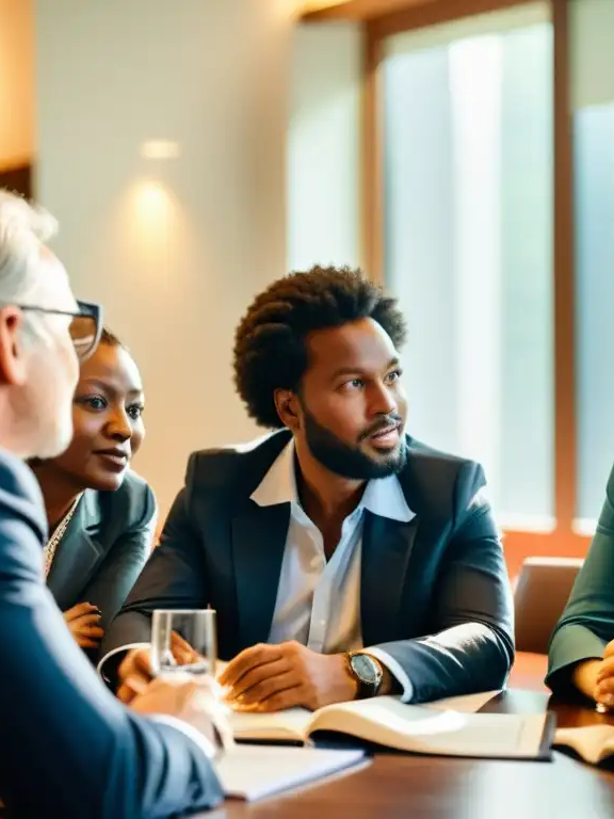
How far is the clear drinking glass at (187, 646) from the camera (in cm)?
177.6
